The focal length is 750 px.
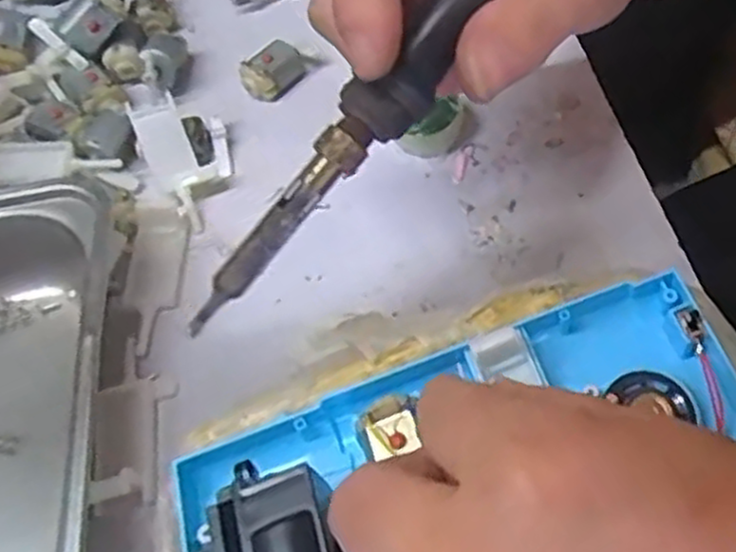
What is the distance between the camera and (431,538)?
0.523 feet

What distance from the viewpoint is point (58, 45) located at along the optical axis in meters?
0.362

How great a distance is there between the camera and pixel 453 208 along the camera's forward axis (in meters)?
0.313

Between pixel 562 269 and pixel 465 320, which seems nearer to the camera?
pixel 465 320

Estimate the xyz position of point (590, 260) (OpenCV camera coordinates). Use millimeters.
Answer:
(91, -6, 293)

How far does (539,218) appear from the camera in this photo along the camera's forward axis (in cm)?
30.4

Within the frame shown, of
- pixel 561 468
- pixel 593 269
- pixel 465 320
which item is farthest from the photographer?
pixel 593 269

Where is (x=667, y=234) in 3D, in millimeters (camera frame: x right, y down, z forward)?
(124, -17, 293)

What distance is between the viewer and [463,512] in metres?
0.154

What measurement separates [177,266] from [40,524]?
9.6 cm

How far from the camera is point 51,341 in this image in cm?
31.3

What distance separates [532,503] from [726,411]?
0.107 metres

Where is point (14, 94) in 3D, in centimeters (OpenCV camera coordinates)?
(-15.2, -8.3, 36.3)

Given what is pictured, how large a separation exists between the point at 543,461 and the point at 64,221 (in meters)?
0.211

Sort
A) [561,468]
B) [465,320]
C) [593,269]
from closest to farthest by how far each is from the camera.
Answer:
1. [561,468]
2. [465,320]
3. [593,269]

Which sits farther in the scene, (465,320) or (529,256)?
(529,256)

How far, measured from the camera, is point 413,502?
0.552ft

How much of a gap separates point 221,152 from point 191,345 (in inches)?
3.50

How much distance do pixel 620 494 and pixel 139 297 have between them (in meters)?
0.216

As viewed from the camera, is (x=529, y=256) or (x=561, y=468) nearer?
(x=561, y=468)

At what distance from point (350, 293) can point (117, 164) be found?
115 mm

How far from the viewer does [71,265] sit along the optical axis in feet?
1.007

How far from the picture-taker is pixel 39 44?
1.193ft
